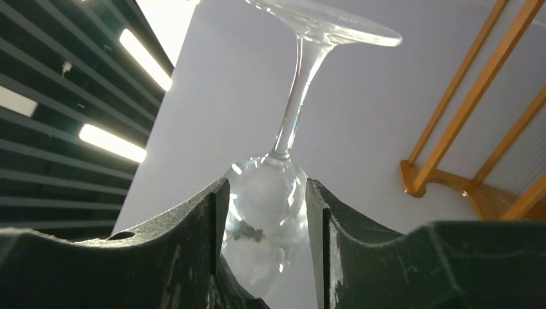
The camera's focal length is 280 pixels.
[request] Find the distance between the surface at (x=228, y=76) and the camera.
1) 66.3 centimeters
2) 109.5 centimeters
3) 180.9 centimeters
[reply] 1)
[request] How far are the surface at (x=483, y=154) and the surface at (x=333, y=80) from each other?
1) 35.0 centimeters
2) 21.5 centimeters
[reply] 1)
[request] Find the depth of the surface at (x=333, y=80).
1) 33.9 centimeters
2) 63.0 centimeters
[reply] 2)
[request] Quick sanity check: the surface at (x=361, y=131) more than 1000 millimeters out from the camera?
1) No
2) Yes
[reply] 1)
